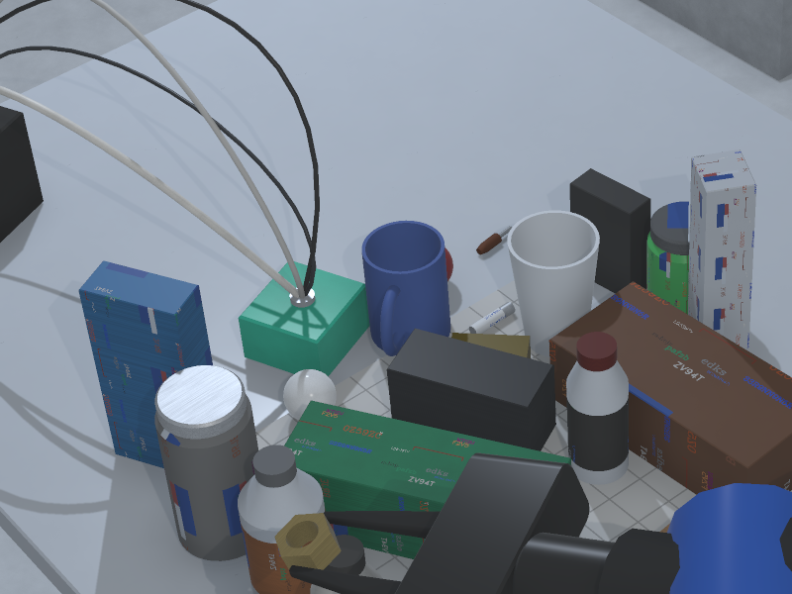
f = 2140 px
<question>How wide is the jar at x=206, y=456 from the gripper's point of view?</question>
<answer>I'd say 0.2 ft.</answer>
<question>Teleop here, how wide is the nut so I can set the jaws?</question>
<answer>Close to 0.1 ft.</answer>
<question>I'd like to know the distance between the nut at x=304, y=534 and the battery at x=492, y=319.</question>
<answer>Just about 1.8 ft.</answer>
